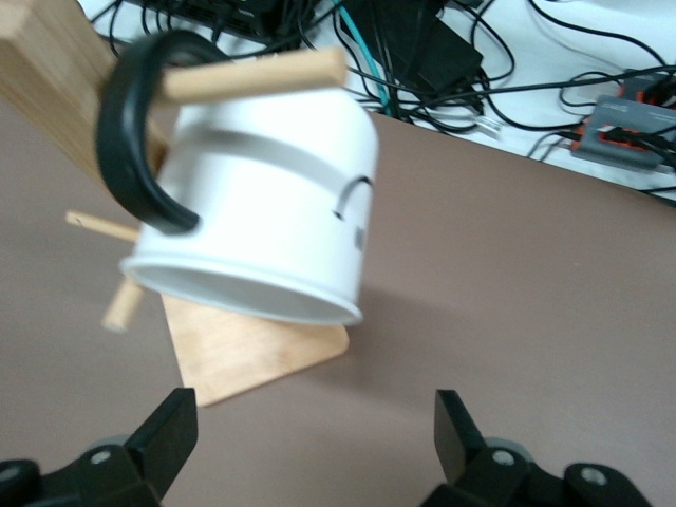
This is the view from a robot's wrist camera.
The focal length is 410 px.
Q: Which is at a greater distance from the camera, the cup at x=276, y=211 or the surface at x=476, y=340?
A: Of the two, the cup at x=276, y=211 and the surface at x=476, y=340, the farther is the surface at x=476, y=340.
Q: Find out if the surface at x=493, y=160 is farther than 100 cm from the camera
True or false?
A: False.
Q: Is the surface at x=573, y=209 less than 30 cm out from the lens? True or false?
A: False.
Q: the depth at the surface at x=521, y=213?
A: The range from the camera to the surface at x=521, y=213 is 45.5 cm.
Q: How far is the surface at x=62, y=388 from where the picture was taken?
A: The surface at x=62, y=388 lies at roughly 38.7 cm from the camera.
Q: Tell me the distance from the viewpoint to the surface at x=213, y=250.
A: The camera's distance to the surface at x=213, y=250 comes out to 12.8 cm.
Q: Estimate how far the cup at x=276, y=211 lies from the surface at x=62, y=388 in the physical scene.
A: From the surface at x=62, y=388 to the cup at x=276, y=211 it is 37.8 cm.
